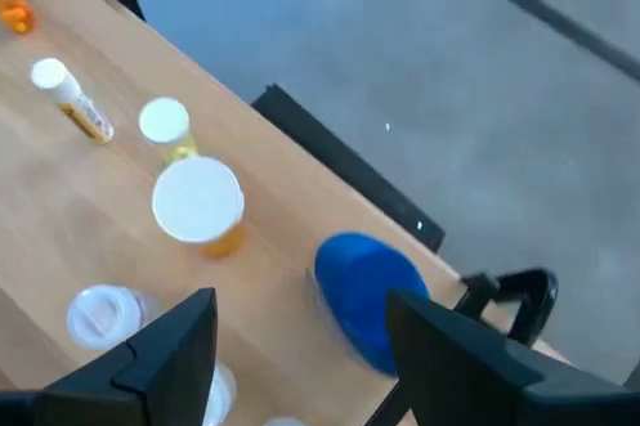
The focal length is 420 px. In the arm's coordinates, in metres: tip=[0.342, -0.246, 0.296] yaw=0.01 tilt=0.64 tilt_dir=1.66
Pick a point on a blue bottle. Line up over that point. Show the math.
Blue bottle: at (366, 295)
Going straight down, the gripper lands at: (297, 331)
Offset right in the picture ≈ 0.027 m
Offset up in the picture ≈ 0.011 m
Picture right, in the arm's axes = (cos(yaw), sin(yaw)) = (cos(0.01), sin(0.01)) = (1.000, 0.010)
Picture up, in the arm's axes = (-sin(yaw), cos(yaw)) = (-0.010, 1.000)
Move = offset right × picture right + offset up × picture up = 0.027 × (1.000, 0.010) + 0.011 × (-0.010, 1.000) = (0.027, 0.011) m
Target = tip + move = (0.342, -0.246) + (0.027, 0.011) = (0.369, -0.235) m
Distance to move = √(0.027² + 0.011²) = 0.029 m
Lined up to begin with (within 0.02 m)? 0.029 ≥ 0.02, so no
